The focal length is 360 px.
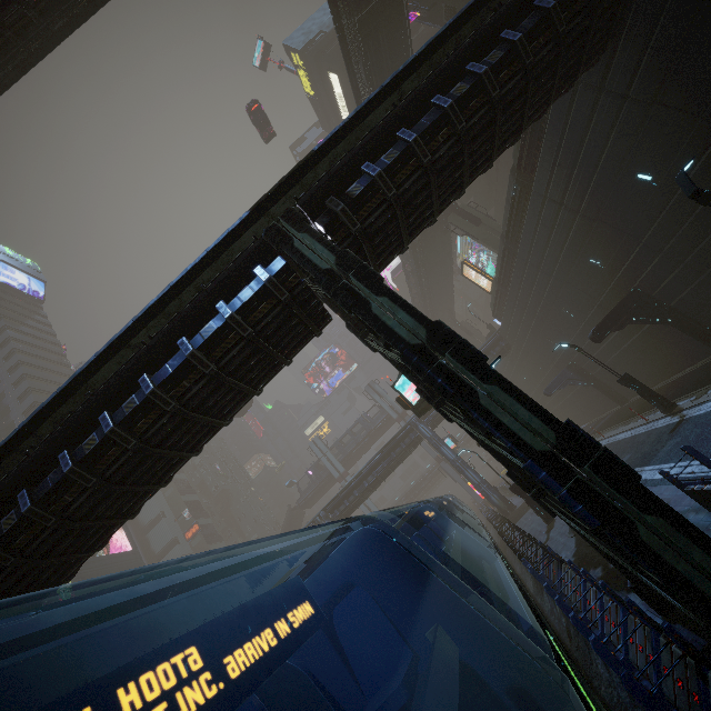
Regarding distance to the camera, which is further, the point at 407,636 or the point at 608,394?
the point at 608,394

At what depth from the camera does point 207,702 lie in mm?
1004

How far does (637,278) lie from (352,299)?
18.5m

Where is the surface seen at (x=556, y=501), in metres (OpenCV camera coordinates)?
(4.38, 3.19, 7.76)

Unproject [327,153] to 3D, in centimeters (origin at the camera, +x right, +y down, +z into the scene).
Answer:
(-76, -539, 950)

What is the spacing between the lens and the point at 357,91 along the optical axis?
25.6 m

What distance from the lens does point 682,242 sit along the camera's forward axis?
50.4 feet

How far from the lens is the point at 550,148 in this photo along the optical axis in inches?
659

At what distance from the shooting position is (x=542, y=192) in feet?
62.5

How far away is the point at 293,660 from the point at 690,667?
607 cm

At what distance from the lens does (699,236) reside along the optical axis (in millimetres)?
14633

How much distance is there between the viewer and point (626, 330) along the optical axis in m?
22.2

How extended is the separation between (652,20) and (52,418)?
67.9 feet

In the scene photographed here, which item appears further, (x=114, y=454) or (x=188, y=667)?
(x=114, y=454)

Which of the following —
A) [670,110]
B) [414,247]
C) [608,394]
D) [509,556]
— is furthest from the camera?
[414,247]

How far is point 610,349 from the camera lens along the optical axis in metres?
24.9

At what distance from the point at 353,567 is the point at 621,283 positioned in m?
22.2

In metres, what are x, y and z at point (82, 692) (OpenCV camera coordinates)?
(-0.62, 0.76, 0.81)

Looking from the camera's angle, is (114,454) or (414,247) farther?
(414,247)

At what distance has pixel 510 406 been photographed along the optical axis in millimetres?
6453

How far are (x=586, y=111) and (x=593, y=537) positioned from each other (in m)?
16.0

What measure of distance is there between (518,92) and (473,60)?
5.33 feet

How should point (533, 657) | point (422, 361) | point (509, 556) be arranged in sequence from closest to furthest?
1. point (533, 657)
2. point (422, 361)
3. point (509, 556)
